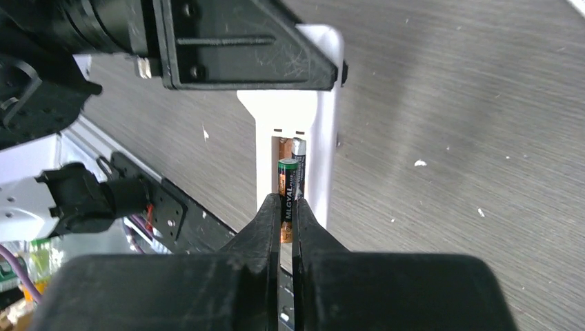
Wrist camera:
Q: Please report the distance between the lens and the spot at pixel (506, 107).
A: roughly 9.5 in
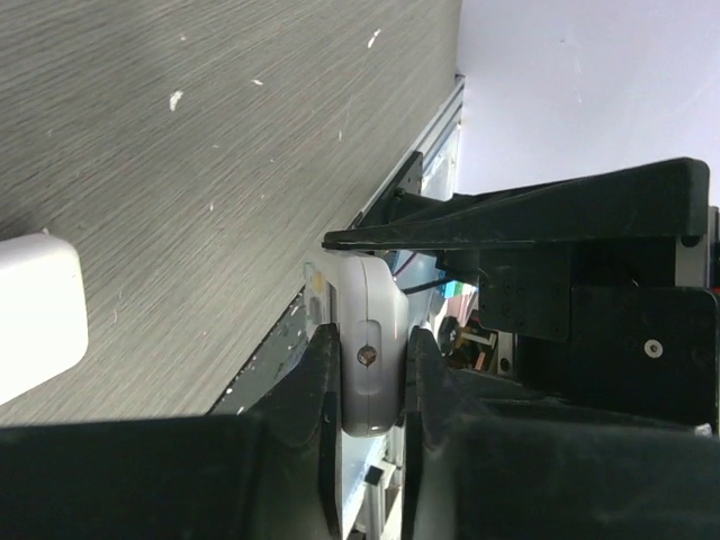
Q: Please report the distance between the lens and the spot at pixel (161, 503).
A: roughly 1.2 in
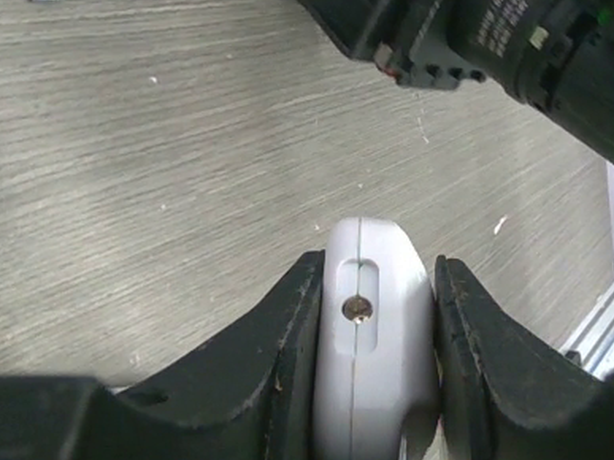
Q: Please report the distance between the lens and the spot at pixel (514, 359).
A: roughly 3.4 in
